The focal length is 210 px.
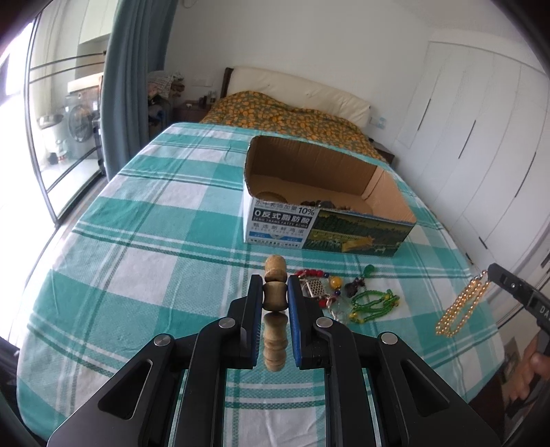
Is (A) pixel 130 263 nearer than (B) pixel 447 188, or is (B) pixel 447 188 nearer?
(A) pixel 130 263

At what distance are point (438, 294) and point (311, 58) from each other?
255.1 cm

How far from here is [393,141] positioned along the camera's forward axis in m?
2.544

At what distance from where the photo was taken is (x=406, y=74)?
1.844 meters

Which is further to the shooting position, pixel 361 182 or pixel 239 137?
pixel 239 137

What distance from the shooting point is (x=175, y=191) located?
1.173 ft

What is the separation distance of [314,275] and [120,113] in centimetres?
177.8

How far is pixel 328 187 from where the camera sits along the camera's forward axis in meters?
0.474

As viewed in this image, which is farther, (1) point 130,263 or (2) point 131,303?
(1) point 130,263

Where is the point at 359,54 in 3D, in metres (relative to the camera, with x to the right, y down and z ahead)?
(1.032, -2.070, 1.750)

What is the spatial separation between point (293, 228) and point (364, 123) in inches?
100.89

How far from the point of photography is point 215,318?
0.212 metres

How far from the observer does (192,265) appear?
0.256m

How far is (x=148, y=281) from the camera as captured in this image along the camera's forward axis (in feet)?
0.722

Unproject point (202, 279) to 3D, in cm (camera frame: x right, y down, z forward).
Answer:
(-8.6, 6.3, 24.4)

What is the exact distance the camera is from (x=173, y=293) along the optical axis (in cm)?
21.9

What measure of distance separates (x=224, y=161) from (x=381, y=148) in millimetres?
2591

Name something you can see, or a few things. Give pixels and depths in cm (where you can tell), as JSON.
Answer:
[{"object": "metal lattice pendant", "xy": [316, 286], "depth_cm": 25.9}, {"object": "open cardboard box", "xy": [322, 225], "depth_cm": 28.7}, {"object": "floral quilt", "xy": [293, 116], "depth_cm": 193.0}, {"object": "green bead string", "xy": [372, 304]}, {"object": "checked sheet", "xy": [138, 241], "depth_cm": 25.7}, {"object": "wooden bead bracelet", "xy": [274, 299]}]
